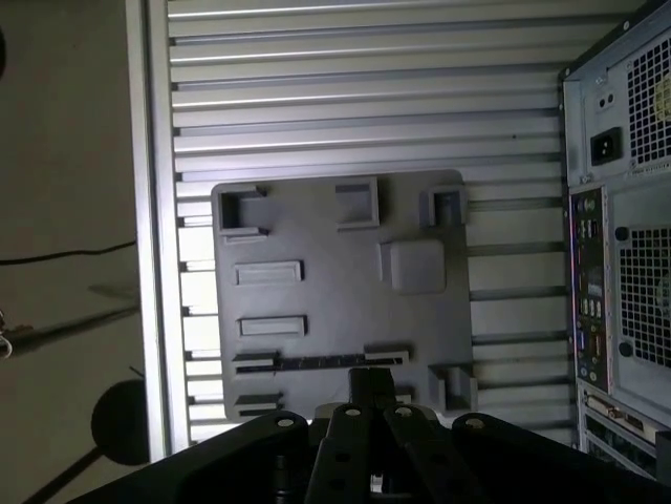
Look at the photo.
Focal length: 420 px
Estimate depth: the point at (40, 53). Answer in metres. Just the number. 1.162
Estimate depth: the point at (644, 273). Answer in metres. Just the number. 0.273
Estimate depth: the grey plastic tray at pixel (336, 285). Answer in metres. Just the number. 0.356
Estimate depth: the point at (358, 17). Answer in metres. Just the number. 0.360
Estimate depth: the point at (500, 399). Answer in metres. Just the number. 0.365
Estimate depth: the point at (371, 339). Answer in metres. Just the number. 0.357
